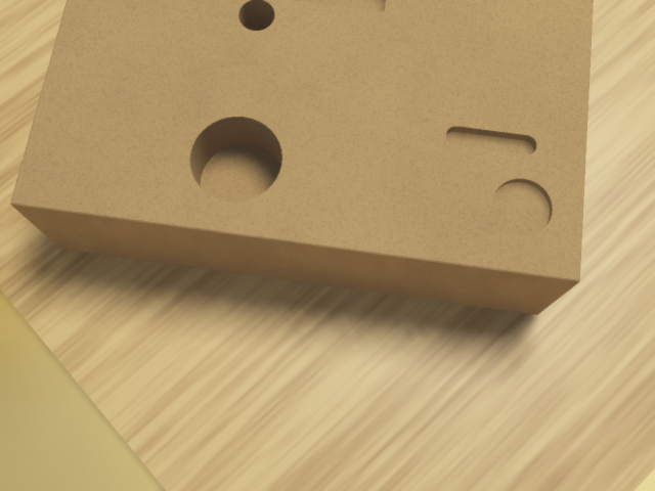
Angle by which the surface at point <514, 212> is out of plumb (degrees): 90
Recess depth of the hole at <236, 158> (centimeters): 2.6
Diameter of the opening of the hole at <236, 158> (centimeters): 3.6
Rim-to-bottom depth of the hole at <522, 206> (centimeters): 0.4
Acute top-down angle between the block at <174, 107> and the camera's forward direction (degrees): 83
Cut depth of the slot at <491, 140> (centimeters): 0.5
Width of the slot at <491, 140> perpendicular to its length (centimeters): 0.8
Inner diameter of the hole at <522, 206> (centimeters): 2.3
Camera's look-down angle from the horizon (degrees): 73
